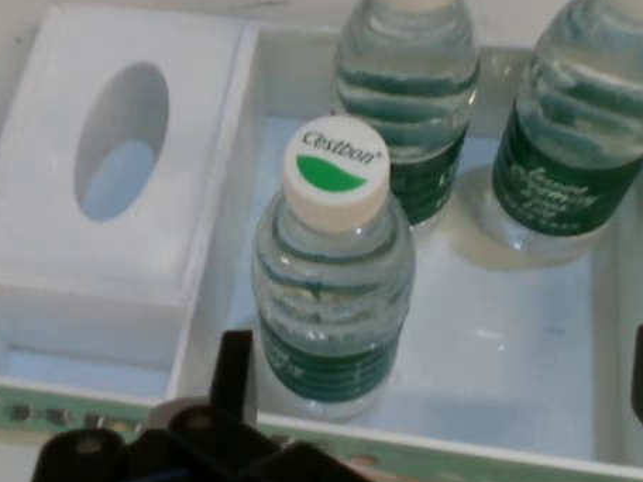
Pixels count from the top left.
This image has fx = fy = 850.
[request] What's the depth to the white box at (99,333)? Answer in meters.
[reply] 0.38
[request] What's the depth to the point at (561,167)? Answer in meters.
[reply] 0.36
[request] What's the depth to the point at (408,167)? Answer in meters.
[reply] 0.36
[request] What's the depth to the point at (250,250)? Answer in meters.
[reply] 0.44
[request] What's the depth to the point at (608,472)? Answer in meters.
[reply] 0.31
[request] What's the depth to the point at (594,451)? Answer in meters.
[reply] 0.39
